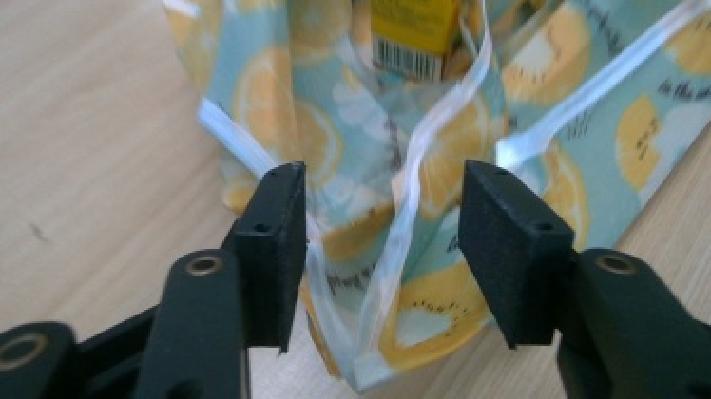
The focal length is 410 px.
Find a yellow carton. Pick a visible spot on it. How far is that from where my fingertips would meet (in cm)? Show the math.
Where the fingertips would meet: at (377, 198), depth ~ 11.4 cm
Yellow carton: at (415, 0), depth ~ 17.7 cm
Ahead = object depth - fingertip depth = 17.7 - 11.4 = 6.3 cm
Right of the fingertips ~ 2.2 cm
Down from the fingertips ~ -8.1 cm
Distance = sqrt(ahead**2 + right**2 + down**2) = sqrt(6.3**2 + 2.2**2 + (-8.1)**2) = 10.5 cm
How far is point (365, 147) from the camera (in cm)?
19.3
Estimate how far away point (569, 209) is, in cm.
16.2
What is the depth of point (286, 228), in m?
0.077
